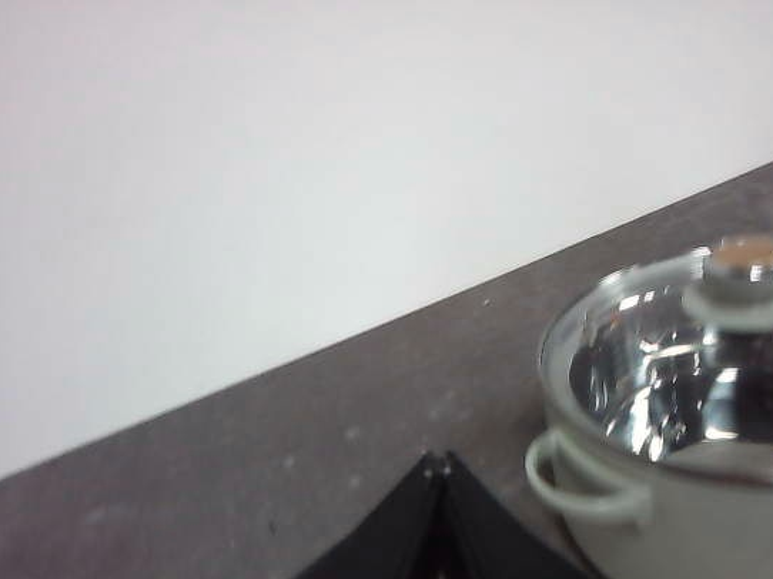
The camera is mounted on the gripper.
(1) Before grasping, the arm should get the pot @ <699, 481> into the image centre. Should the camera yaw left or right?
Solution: right
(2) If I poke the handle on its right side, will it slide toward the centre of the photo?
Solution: yes
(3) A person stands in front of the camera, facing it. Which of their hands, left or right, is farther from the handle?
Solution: right
